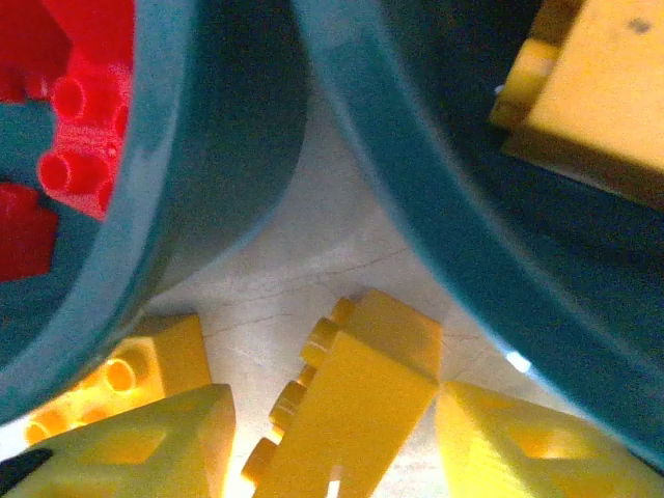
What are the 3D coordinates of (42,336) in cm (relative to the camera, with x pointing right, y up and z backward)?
(-3.0, -0.9, -4.2)

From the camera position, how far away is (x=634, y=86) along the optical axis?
0.050 metres

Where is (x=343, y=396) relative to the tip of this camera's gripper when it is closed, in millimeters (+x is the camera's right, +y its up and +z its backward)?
(1, 9, 21)

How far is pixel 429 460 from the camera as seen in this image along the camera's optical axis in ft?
0.336

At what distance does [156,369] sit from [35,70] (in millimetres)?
75

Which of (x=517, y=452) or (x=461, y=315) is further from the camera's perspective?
(x=461, y=315)

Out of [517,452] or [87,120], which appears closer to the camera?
[517,452]

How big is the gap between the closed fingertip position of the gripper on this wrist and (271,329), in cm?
2.7

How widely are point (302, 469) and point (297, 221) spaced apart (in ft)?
0.180

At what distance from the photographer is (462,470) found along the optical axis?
0.077 meters

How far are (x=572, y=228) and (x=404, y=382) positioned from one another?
0.045m

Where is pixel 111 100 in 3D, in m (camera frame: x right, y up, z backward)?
(-0.046, 0.032, -0.086)

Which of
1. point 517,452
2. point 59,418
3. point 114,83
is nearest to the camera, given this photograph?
point 517,452

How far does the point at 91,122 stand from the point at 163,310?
0.177 feet

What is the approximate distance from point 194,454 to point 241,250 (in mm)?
52

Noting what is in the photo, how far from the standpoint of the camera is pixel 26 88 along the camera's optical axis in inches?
4.03

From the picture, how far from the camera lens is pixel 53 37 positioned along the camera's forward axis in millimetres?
91

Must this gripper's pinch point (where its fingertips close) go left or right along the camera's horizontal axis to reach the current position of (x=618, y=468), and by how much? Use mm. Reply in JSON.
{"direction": "right", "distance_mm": 40}

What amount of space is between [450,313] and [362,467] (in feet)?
0.130

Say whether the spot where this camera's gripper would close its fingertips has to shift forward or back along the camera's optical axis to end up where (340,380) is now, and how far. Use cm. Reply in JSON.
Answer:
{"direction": "back", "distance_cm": 2.2}

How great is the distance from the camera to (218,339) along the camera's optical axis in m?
0.114

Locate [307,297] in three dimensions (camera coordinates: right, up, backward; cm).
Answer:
(-0.5, -1.2, -10.4)

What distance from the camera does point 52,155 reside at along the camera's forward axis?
88mm

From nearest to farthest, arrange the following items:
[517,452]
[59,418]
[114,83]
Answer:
[517,452] < [114,83] < [59,418]

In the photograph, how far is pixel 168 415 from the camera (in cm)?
7.4

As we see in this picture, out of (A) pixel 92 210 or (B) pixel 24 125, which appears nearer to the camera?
(A) pixel 92 210

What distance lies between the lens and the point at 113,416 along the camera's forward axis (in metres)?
0.074
